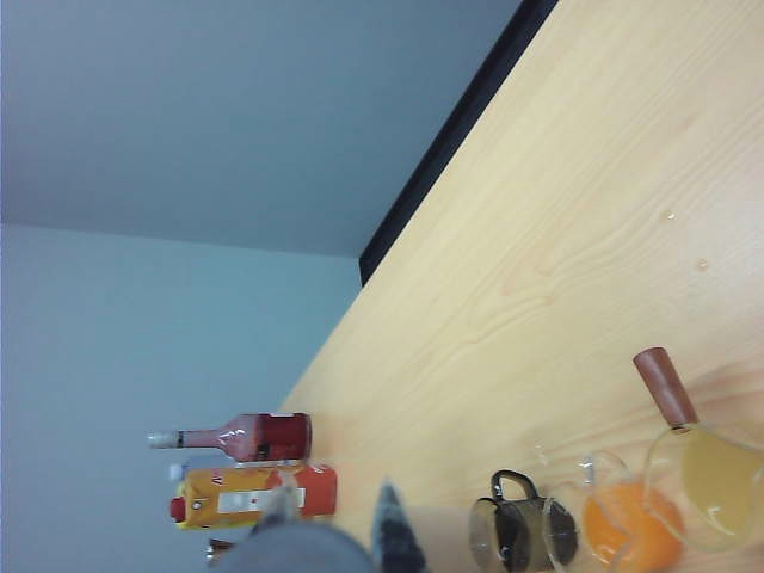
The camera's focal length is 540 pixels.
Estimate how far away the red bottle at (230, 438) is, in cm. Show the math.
Physical span ≈ 28.5 cm
Edge pixels: (148, 438), (310, 438)
Span in pixels = 310 − 148 = 162 px
Distance = focal length × physical span ÷ span in pixels = 540 × 28.5 ÷ 162 = 95.0 cm
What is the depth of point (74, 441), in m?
1.95
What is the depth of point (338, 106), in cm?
193.3
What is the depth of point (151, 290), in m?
2.33
